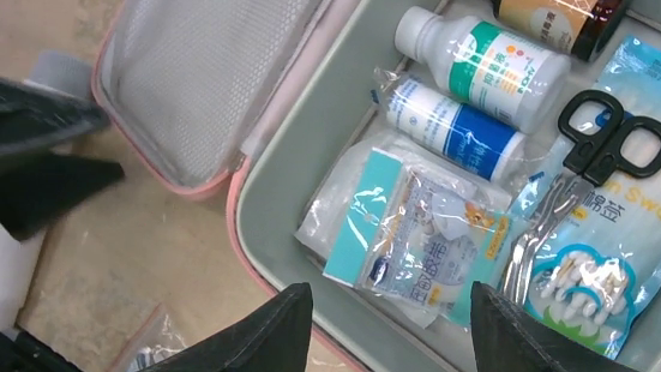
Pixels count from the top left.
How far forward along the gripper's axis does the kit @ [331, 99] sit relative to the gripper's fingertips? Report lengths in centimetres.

15.2 cm

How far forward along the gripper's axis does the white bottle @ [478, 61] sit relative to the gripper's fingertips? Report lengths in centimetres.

15.8 cm

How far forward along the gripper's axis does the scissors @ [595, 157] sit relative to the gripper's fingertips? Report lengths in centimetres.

11.6 cm

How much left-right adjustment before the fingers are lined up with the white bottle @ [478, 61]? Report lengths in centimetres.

right by 4.8 cm

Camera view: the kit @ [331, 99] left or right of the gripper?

left

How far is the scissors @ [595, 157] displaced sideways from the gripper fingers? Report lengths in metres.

right by 0.111 m

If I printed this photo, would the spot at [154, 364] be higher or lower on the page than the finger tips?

lower

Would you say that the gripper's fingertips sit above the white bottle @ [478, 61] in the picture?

no

